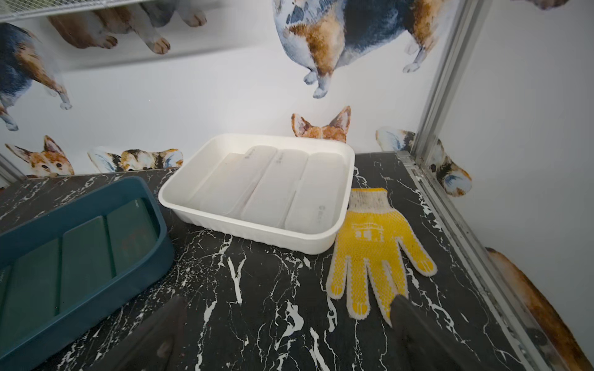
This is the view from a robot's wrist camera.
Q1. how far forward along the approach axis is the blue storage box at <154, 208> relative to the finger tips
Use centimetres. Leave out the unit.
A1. 24.7

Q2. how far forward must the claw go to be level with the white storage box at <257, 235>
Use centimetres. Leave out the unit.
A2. 20.7

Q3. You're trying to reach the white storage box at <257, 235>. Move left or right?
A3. left

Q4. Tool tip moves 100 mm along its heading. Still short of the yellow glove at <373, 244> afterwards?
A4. yes

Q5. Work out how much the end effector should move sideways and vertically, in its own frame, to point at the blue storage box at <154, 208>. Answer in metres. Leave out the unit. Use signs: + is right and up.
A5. (-0.238, -0.107)

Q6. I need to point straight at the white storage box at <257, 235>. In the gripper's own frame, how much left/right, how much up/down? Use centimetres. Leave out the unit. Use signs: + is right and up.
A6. (-5.2, -12.7)

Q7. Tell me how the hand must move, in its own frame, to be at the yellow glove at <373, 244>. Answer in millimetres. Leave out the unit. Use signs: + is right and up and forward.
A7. (139, -144, 208)

